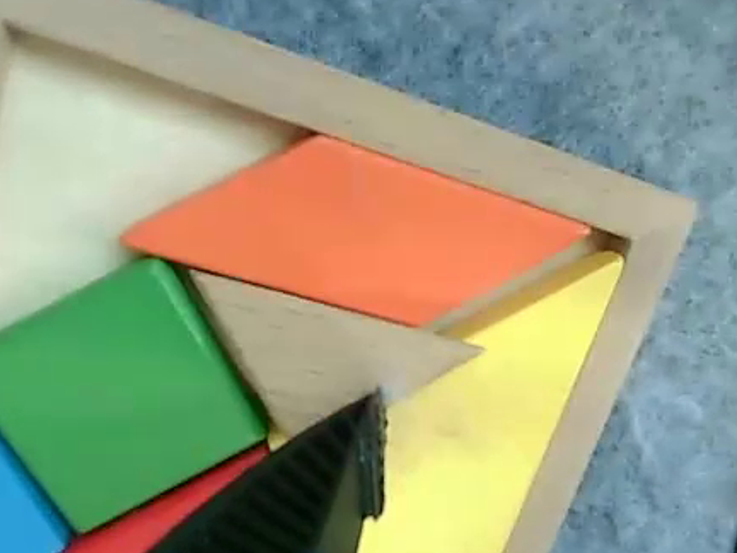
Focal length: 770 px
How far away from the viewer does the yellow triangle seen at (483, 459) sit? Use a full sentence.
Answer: The camera sees the yellow triangle seen at (483, 459) at a depth of 136 mm.
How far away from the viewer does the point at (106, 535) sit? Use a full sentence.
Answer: The camera sees the point at (106, 535) at a depth of 130 mm.
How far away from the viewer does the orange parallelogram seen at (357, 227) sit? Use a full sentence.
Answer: The camera sees the orange parallelogram seen at (357, 227) at a depth of 123 mm.
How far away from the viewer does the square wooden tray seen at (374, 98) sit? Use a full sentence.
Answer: The camera sees the square wooden tray seen at (374, 98) at a depth of 118 mm.
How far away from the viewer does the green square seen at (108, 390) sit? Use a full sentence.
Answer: The camera sees the green square seen at (108, 390) at a depth of 123 mm.
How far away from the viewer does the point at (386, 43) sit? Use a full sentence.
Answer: The camera sees the point at (386, 43) at a depth of 125 mm.
